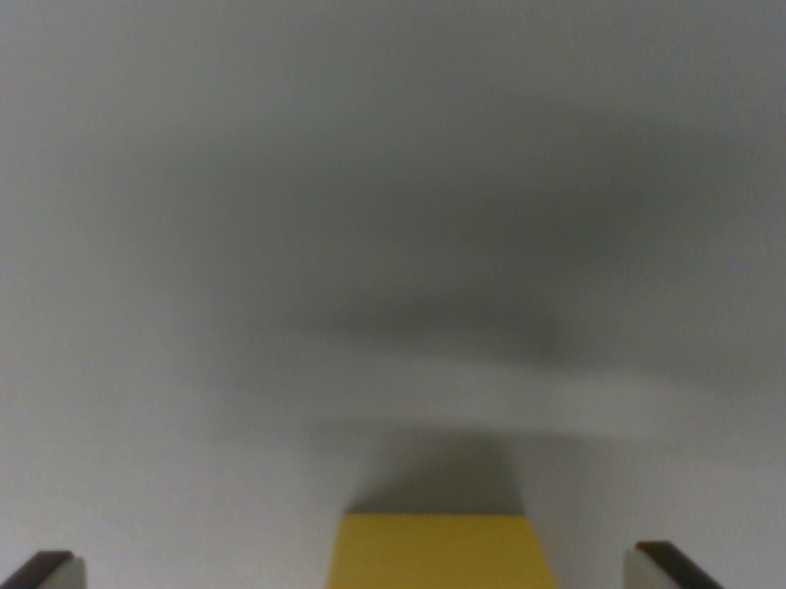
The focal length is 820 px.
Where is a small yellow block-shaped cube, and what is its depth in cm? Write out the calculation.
Position in the image: (384, 551)
Opposite edges: (334, 551), (541, 551)
Apparent size = 541 - 334 = 207 px
Real size: about 4.3 cm
Depth = focal length * real size / apparent size = 820 * 4.3 / 207 = 17.0 cm
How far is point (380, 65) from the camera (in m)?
0.187
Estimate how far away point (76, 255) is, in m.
0.193
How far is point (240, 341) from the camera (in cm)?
19.2
